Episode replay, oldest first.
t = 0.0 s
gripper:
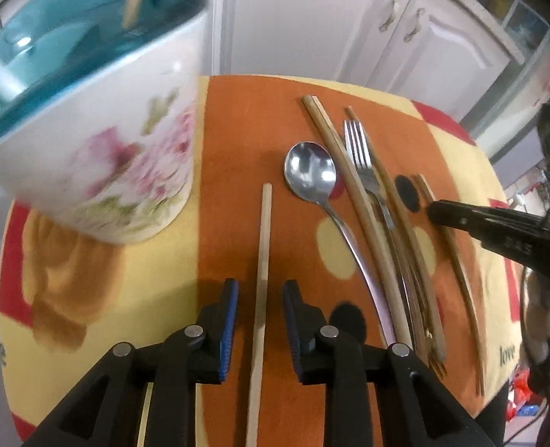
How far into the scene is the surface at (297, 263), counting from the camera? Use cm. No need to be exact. 14
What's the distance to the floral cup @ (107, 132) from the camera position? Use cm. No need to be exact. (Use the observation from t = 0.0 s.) 5
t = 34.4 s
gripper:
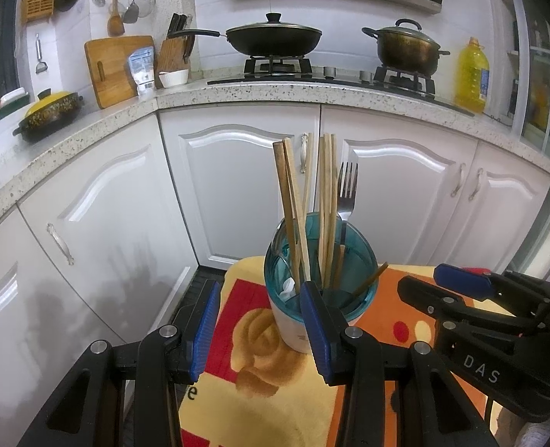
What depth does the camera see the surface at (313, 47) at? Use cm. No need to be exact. 63
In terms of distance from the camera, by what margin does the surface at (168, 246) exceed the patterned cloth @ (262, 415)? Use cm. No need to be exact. 53
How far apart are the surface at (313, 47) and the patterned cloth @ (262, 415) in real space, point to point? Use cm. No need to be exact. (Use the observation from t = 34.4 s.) 93
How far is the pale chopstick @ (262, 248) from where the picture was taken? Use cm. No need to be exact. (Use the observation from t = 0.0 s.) 14
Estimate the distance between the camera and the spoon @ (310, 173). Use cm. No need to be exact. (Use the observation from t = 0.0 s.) 15
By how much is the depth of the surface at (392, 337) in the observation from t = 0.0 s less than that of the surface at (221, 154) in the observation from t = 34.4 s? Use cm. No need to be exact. 50
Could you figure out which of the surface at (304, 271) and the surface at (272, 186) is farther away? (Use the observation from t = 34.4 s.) surface at (272, 186)
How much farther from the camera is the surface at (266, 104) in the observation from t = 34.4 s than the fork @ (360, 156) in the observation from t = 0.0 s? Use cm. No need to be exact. 33
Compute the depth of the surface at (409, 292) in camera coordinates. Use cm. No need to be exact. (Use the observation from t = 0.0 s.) 14
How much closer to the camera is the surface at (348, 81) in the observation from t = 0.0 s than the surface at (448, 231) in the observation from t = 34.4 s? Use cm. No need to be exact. 11
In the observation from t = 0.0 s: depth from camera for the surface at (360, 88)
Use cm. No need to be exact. 24
